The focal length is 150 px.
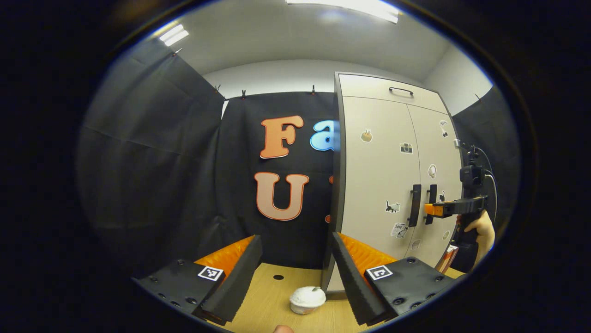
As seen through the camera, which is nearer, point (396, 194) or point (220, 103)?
point (396, 194)

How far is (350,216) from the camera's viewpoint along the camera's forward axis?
38.9 cm

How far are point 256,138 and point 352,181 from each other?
76.5 centimetres

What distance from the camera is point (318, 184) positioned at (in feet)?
2.797

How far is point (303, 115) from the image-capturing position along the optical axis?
3.106 ft

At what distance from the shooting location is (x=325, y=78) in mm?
1277

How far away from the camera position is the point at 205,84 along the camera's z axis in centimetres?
74.0

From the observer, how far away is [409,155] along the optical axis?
37.1 cm

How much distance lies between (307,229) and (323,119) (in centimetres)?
80.4

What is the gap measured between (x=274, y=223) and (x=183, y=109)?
955 millimetres

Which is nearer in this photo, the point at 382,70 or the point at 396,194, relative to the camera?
the point at 396,194

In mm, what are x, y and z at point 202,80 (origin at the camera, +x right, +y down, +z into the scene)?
(-636, -691, 688)

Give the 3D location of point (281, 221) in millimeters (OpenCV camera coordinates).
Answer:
(-80, 368, 859)

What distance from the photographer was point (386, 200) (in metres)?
0.371

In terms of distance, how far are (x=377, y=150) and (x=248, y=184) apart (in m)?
0.798

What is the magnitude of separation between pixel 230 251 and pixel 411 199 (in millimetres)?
493

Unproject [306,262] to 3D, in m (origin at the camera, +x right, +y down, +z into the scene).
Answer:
(0.077, 0.705, 0.796)

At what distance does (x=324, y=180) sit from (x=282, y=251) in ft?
1.961

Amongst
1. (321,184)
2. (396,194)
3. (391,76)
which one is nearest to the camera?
(396,194)

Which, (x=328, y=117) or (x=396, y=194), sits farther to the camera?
(x=328, y=117)

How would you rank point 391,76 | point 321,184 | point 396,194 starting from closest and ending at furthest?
1. point 396,194
2. point 321,184
3. point 391,76

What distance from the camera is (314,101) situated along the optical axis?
96.1cm

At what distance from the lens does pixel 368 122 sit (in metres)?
0.421
